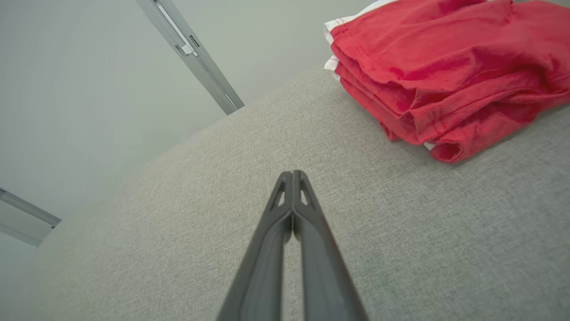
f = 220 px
Give me the direct distance from the spot at column 400, row 168 to the folded red garment @ column 445, row 67.
A) 0.8 centimeters
B) 3.6 centimeters
C) 7.8 centimeters
D) 1.7 centimeters
C) 7.8 centimeters
What is the depth value of the grey post @ column 196, row 58?
A) 91.4 centimeters
B) 46.3 centimeters
C) 65.0 centimeters
C) 65.0 centimeters
For this image, determine the depth of the folded red garment @ column 445, row 67.
A) 24.2 centimeters
B) 14.6 centimeters
B) 14.6 centimeters
Depth reading at the spot at column 458, row 258?
A) 1.4 centimeters
B) 2.9 centimeters
C) 6.1 centimeters
D) 12.7 centimeters
D) 12.7 centimeters
